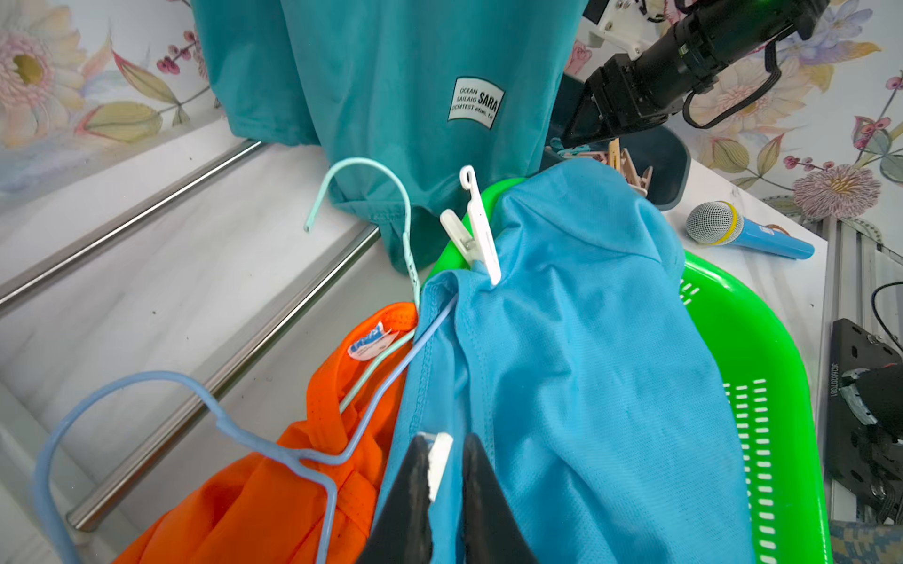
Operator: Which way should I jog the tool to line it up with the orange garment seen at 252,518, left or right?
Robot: left
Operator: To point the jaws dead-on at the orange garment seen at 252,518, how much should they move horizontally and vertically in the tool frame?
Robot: left 0.076 m, down 0.047 m
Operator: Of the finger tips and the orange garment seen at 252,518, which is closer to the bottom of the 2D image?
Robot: the orange garment seen at 252,518
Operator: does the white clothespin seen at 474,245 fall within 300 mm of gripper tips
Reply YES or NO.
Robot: YES
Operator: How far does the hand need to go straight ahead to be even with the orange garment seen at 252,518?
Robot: around 0.008 m
